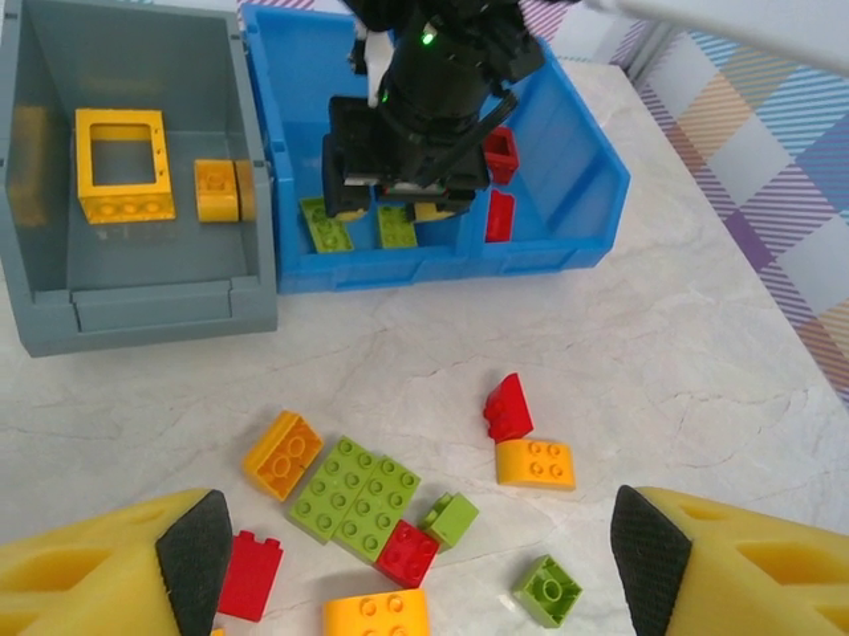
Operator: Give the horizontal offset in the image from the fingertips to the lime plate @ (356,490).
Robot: Left 4.0 centimeters
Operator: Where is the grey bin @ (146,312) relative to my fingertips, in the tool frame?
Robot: Left 17.5 centimeters; down 7.0 centimeters; forward 23.6 centimeters
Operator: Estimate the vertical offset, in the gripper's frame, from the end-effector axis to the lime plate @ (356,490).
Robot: Down 18.0 centimeters
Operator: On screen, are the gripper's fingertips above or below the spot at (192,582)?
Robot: Above
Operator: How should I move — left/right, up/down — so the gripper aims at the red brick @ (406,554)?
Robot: Left 0.7 centimeters; down 21.0 centimeters
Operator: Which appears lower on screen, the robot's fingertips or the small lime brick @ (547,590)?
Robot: The small lime brick @ (547,590)
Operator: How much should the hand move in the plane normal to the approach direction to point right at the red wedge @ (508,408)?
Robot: Right 7.0 centimeters; down 16.2 centimeters
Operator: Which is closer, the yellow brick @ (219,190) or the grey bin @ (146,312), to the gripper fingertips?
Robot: The grey bin
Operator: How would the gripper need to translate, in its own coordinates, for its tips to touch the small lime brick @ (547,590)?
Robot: Right 8.9 centimeters; down 24.8 centimeters; forward 16.8 centimeters
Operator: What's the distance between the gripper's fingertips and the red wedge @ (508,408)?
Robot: Around 31.3 centimeters
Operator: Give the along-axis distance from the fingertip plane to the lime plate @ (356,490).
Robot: Around 19.2 centimeters
